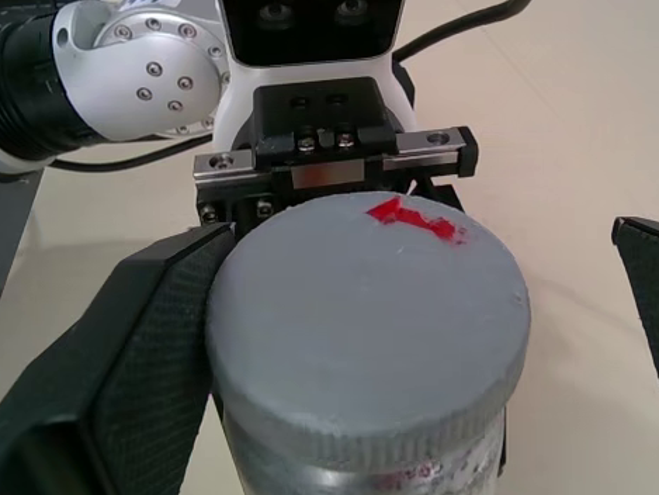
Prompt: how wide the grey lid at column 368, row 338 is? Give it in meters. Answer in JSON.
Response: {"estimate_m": 0.043}

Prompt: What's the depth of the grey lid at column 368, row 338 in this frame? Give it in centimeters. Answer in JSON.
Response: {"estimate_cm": 7.3}

